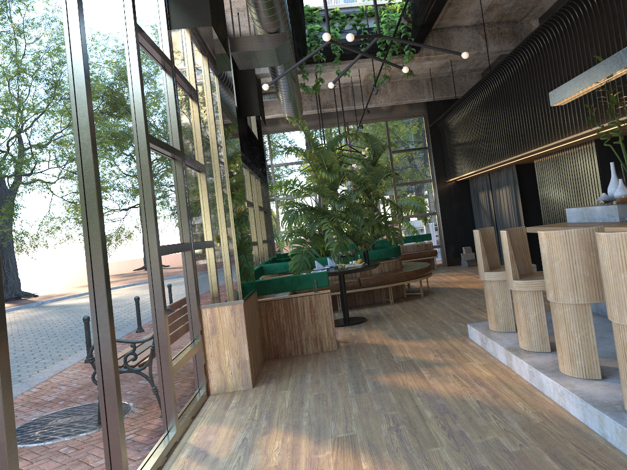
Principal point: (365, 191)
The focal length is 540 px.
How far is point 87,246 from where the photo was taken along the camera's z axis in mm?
2795

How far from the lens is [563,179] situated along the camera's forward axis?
8189mm

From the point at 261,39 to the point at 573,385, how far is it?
14.9 feet

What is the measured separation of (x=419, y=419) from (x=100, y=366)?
1979mm

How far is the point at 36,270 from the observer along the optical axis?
228 centimetres

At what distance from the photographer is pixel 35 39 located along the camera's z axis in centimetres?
251

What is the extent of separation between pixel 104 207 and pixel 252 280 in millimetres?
2700

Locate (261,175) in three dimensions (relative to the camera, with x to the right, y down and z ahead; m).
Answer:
(-1.69, -0.26, 8.87)

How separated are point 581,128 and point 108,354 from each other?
18.4ft

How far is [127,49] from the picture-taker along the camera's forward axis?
3.83m

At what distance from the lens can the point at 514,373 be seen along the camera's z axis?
4.29 meters

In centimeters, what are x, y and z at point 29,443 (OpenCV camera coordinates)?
(-128, 96, 208)

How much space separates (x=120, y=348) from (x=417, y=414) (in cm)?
194

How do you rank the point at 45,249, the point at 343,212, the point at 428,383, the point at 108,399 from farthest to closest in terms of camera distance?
the point at 343,212 > the point at 428,383 > the point at 108,399 > the point at 45,249

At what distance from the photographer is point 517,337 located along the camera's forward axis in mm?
4811

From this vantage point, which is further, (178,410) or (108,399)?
(178,410)

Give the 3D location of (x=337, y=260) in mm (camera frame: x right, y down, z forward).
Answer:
(-370, 905, 7140)

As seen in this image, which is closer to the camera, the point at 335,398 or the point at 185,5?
the point at 335,398

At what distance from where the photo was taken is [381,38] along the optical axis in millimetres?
8533

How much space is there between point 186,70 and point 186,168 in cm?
90

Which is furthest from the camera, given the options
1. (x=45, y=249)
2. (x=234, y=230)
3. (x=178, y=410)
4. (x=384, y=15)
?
(x=384, y=15)

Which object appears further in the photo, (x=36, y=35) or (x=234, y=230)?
(x=234, y=230)

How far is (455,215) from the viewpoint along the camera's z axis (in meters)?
13.2
